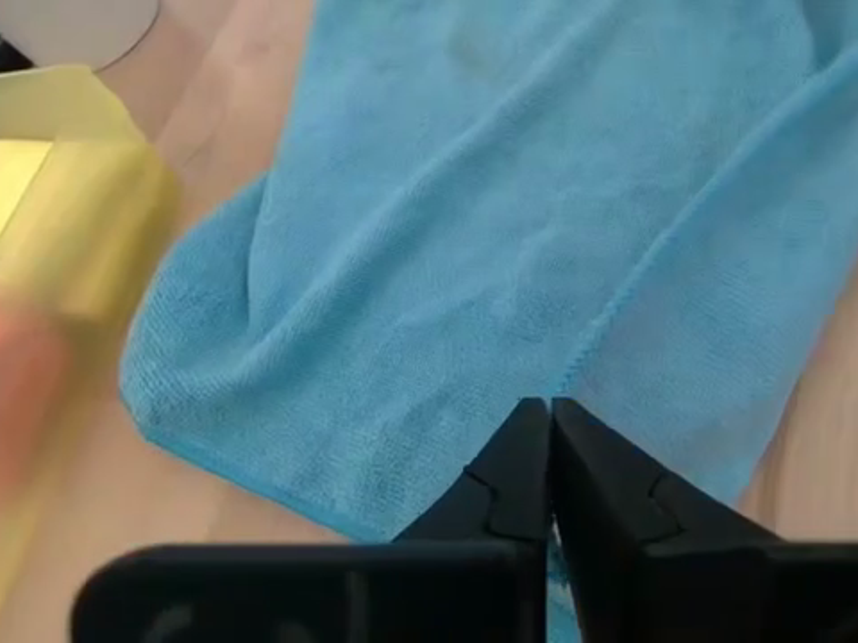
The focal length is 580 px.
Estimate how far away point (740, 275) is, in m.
0.203
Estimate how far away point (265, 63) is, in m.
0.331
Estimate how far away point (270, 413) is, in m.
0.223
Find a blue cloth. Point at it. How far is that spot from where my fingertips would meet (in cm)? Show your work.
Where the fingertips would meet: pixel (550, 427), depth ≈ 11.0 cm
Blue cloth: pixel (556, 213), depth ≈ 23.5 cm
Ahead = object depth - fingertip depth = 23.5 - 11.0 = 12.5 cm
Right of the fingertips ≈ 1.4 cm
Down from the fingertips ≈ -6.5 cm
Straight-line distance = √(ahead² + right² + down²) = √(12.5² + 1.4² + (-6.5)²) = 14.2 cm
